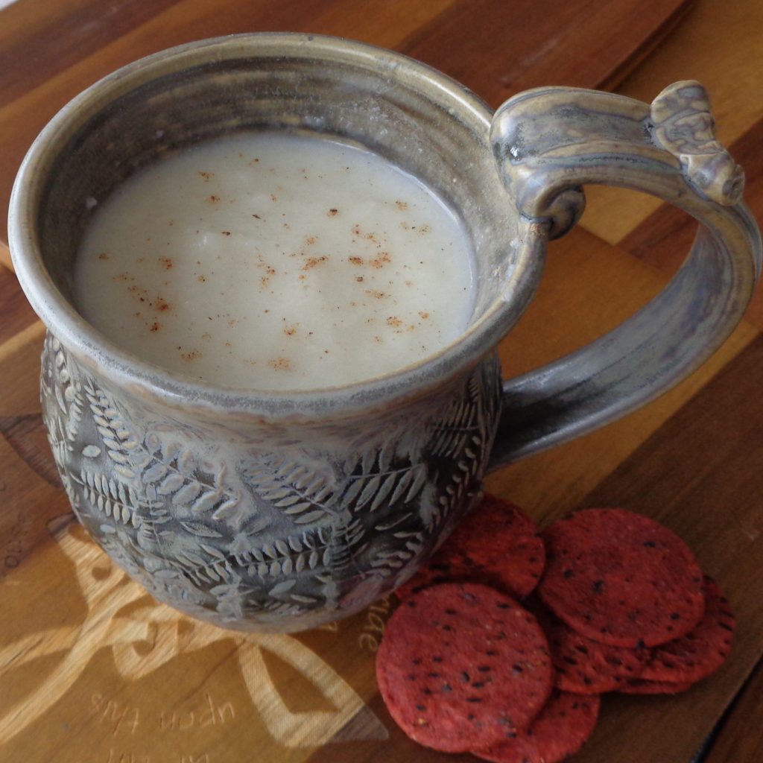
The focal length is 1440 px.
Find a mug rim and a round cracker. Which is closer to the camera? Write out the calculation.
Mug rim: at (222, 394), depth ≈ 24.8 cm
Round cracker: at (463, 667), depth ≈ 32.9 cm
Comparison: 24.8 < 32.9
Answer: mug rim
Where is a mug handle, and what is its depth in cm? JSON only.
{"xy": [555, 203], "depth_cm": 26.6}
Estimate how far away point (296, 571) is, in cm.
28.8
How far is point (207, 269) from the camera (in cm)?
30.2
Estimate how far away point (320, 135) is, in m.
0.326
